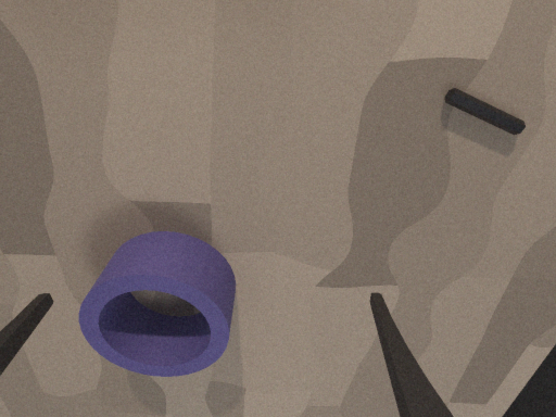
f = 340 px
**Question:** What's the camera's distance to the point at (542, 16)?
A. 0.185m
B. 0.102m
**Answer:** A

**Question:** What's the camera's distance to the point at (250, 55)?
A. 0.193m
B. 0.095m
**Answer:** A

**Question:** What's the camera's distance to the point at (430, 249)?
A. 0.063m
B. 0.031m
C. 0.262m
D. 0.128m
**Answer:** C

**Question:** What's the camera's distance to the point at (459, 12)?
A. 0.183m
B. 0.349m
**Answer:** A

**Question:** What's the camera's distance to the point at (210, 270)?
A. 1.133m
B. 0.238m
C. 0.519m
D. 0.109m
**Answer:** B

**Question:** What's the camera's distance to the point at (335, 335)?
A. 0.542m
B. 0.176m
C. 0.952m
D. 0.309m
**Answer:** D

